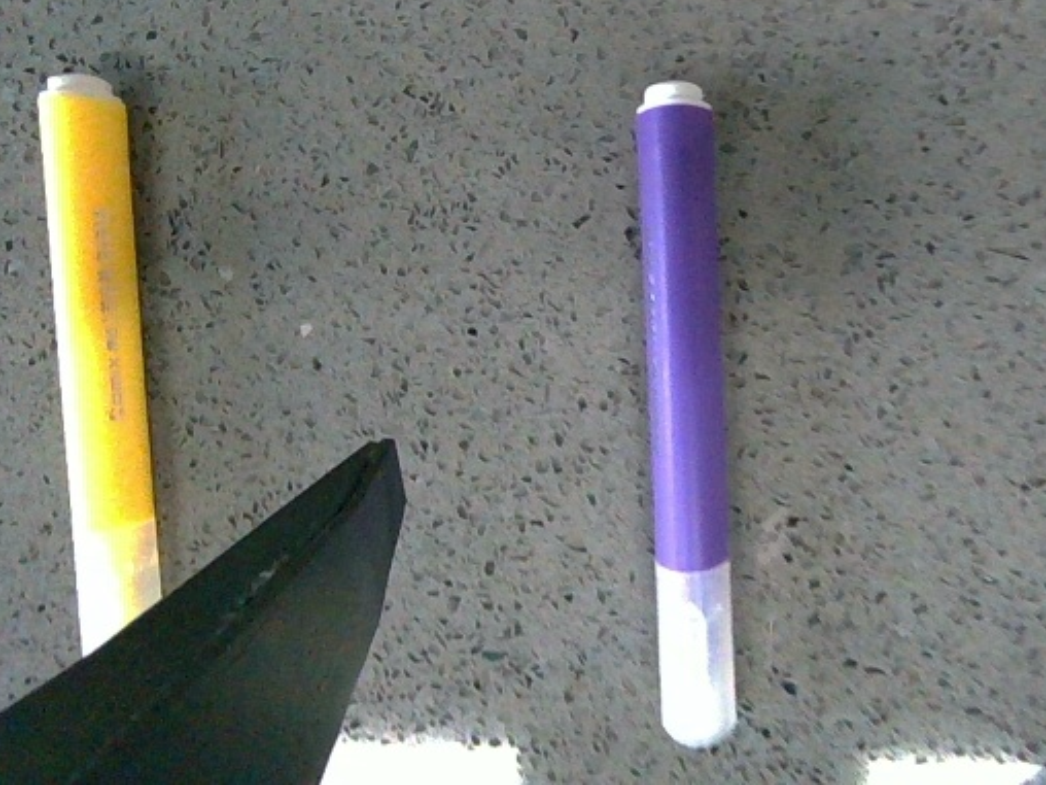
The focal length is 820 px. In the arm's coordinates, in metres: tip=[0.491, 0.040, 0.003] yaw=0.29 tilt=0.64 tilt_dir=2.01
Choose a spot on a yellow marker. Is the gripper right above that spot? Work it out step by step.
Yellow marker: pixel (85, 134)
Spot straight below the gripper: (720, 444)
Gap right in the picture ~ -0.132 m
Gap up in the picture ~ 0.060 m
Picture right, in the arm's axes = (cos(yaw), sin(yaw)) = (cos(0.29), sin(0.29)) = (0.958, 0.286)
Picture up, in the arm's axes = (-sin(yaw), cos(yaw)) = (-0.286, 0.958)
Move = gap right * picture right + gap up * picture up = -0.132 * (0.958, 0.286) + 0.060 * (-0.286, 0.958) = (-0.144, 0.020) m
Target = tip + move = (0.491, 0.040) + (-0.144, 0.020) = (0.347, 0.060) m
Distance to move = sqrt((-0.144)**2 + 0.020**2) = 0.145 m
Lined up (within 0.02 m)? 0.145 >= 0.02, so no
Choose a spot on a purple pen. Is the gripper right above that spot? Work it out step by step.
Purple pen: pixel (676, 126)
Spot straight below the gripper: (720, 444)
Gap right in the picture ~ -0.010 m
Gap up in the picture ~ 0.062 m
Picture right, in the arm's axes = (cos(yaw), sin(yaw)) = (cos(0.29), sin(0.29)) = (0.958, 0.286)
Picture up, in the arm's axes = (-sin(yaw), cos(yaw)) = (-0.286, 0.958)
Move = gap right * picture right + gap up * picture up = -0.010 * (0.958, 0.286) + 0.062 * (-0.286, 0.958) = (-0.027, 0.057) m
Target = tip + move = (0.491, 0.040) + (-0.027, 0.057) = (0.464, 0.097) m
Distance to move = sqrt((-0.027)**2 + 0.057**2) = 0.063 m
Lined up (within 0.02 m)? 0.063 >= 0.02, so no
